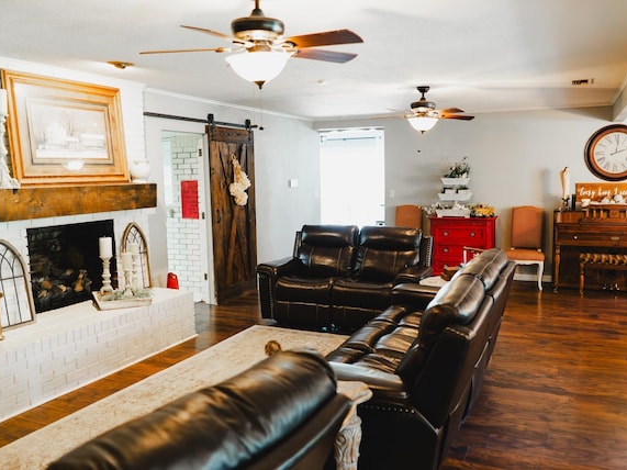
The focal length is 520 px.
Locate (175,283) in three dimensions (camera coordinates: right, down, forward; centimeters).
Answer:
(-145, 51, 549)

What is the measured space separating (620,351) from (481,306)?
8.82 feet

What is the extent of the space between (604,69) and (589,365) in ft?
8.17

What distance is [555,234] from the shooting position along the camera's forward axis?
660 centimetres

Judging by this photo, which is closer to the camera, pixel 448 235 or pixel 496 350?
pixel 496 350

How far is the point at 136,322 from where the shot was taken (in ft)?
14.5

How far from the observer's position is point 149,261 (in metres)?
5.27

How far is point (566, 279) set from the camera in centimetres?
672

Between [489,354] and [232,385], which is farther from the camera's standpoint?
[489,354]

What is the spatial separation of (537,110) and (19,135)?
20.4 feet

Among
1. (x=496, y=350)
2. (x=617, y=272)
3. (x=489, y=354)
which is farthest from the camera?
(x=617, y=272)

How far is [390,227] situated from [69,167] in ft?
9.96

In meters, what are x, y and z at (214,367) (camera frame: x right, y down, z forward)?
(-0.78, 1.05, 4.16)

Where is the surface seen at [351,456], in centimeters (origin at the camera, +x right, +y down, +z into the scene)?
(12, 71, 168)

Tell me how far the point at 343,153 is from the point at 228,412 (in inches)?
332

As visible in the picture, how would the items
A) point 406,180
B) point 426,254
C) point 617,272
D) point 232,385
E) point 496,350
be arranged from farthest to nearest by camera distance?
point 406,180
point 617,272
point 426,254
point 496,350
point 232,385

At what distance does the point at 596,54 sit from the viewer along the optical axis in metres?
3.84

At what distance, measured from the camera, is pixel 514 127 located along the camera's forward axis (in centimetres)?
726

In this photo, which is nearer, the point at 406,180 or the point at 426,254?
the point at 426,254

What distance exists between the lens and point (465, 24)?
3.06m

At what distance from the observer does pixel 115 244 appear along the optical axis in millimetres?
4953

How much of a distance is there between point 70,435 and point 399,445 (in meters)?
2.07

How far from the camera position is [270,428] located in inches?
45.5
